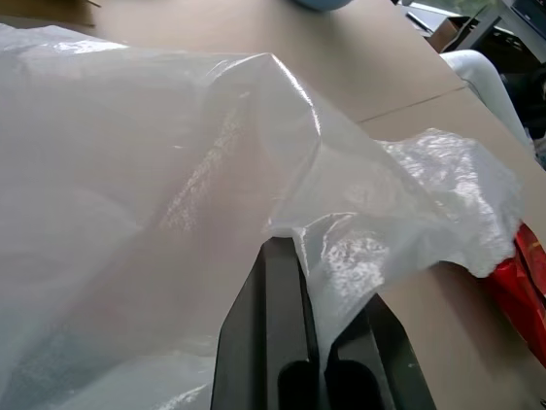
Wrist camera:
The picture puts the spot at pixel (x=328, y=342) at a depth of 6.1 centimetres.
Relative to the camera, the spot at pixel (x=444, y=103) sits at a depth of 49.8 centimetres.
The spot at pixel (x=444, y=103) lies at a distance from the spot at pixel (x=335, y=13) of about 17.9 centimetres.
